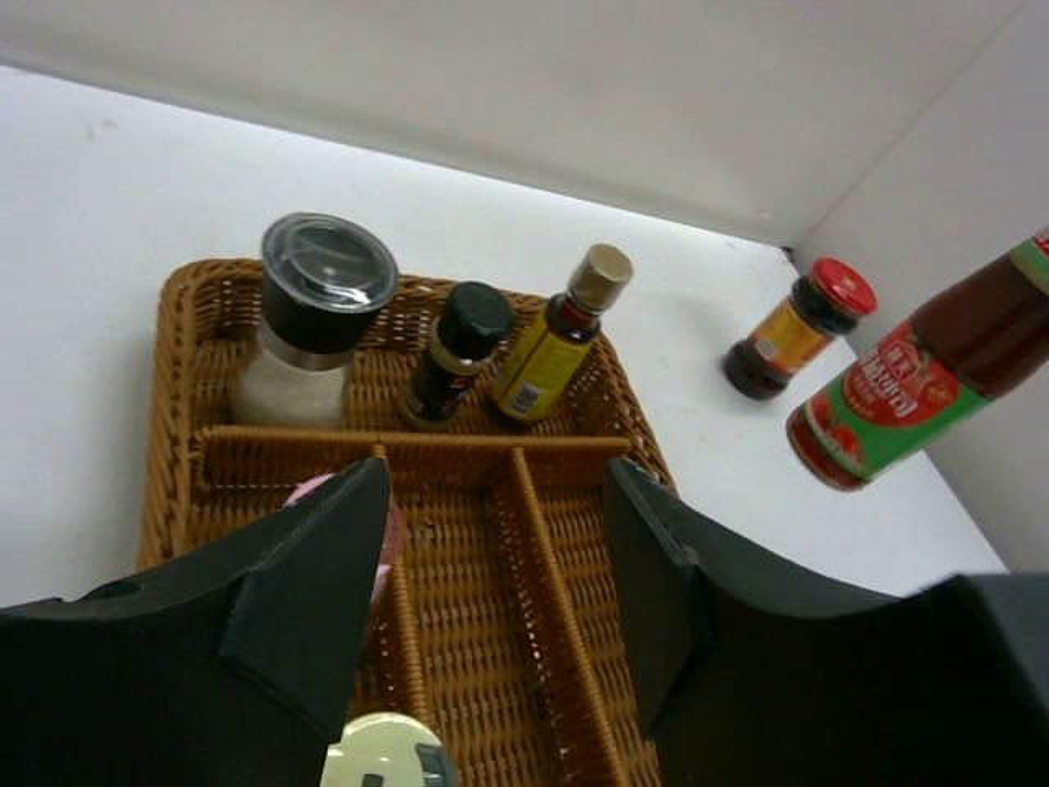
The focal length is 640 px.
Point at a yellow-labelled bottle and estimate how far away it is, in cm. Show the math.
Position in the image: (563, 335)
Edge pixels: (539, 316), (589, 350)
Size in the image = sqrt((589 - 539)^2 + (350 - 316)^2) = 60 px
Physical size: about 3.6 cm
Depth = focal length * physical size / size in the image = 640 * 3.6 / 60 = 38.4 cm
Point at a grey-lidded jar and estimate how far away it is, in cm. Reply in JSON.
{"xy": [330, 274], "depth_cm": 28.4}
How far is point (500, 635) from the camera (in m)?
0.353
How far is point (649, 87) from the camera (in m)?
0.664
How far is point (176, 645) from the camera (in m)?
0.060
